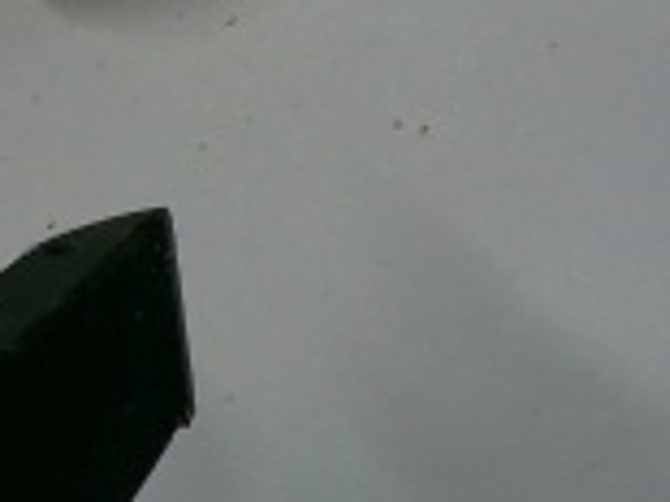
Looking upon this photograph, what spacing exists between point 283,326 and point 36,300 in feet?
0.193

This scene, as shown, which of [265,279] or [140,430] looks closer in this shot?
[140,430]

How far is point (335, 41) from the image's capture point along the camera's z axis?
16.0 cm

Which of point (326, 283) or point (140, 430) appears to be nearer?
point (140, 430)

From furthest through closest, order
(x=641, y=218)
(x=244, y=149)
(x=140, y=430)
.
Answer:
(x=244, y=149) > (x=641, y=218) > (x=140, y=430)

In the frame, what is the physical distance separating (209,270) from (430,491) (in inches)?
1.89

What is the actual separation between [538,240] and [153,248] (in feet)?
0.187

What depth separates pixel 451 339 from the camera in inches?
4.97

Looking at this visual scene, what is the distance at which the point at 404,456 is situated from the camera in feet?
0.396

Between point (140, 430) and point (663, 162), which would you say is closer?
point (140, 430)

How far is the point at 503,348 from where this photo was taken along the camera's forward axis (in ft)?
0.404

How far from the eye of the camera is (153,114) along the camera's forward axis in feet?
0.538

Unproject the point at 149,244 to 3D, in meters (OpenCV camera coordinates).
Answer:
(-0.017, -0.001, 0.093)

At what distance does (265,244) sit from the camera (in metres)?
0.144

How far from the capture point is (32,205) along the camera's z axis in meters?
0.162

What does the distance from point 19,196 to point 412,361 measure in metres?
0.074

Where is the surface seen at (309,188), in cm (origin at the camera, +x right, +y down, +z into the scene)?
(-0.3, -1.0, 14.6)

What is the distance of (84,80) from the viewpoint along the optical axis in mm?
173

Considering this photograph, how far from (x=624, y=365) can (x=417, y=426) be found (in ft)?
0.090

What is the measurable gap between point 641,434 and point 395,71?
0.234 feet

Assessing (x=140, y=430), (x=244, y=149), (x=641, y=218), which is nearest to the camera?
(x=140, y=430)

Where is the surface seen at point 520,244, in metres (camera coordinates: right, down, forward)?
(0.026, -0.001, 0.129)

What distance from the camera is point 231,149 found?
15.5cm
